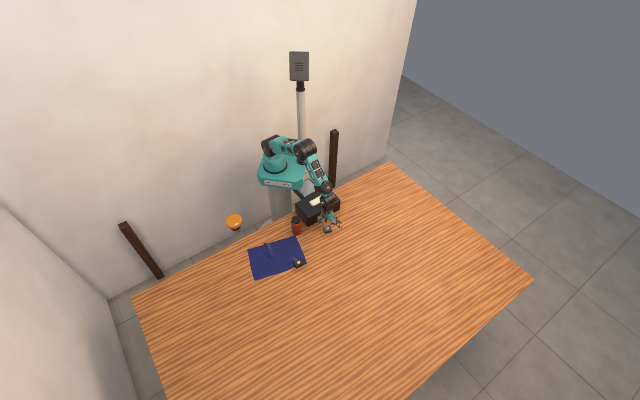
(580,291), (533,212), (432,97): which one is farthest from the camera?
(432,97)

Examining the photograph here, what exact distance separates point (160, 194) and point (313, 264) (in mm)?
1140

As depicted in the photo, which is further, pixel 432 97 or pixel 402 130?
pixel 432 97

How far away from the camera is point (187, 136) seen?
81.54 inches

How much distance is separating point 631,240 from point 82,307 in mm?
4331

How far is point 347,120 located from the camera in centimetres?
289.0

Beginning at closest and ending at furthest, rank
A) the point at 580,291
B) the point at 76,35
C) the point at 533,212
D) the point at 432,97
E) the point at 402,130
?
the point at 76,35 → the point at 580,291 → the point at 533,212 → the point at 402,130 → the point at 432,97

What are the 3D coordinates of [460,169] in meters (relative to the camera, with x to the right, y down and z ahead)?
(1.488, -0.323, 3.542)

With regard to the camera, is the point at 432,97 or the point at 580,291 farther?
the point at 432,97

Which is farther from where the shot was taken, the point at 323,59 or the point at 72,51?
the point at 323,59

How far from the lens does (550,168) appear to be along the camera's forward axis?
11.711 ft

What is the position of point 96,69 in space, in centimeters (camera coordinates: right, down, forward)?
(-104.6, -61.1, 156.5)

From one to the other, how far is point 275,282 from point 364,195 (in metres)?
0.857

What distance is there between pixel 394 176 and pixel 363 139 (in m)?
0.903

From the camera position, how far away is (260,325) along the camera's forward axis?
5.611ft

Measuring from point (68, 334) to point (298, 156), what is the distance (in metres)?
1.470

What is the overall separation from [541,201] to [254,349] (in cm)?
305.4

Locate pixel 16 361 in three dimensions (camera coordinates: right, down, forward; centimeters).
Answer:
(-108.9, 57.9, 120.0)

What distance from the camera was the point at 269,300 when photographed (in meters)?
1.798

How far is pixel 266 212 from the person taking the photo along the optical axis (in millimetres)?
3042

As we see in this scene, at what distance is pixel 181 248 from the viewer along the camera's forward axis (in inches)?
105.54

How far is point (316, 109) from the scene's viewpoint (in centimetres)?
258.4

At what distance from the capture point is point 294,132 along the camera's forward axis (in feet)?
8.535
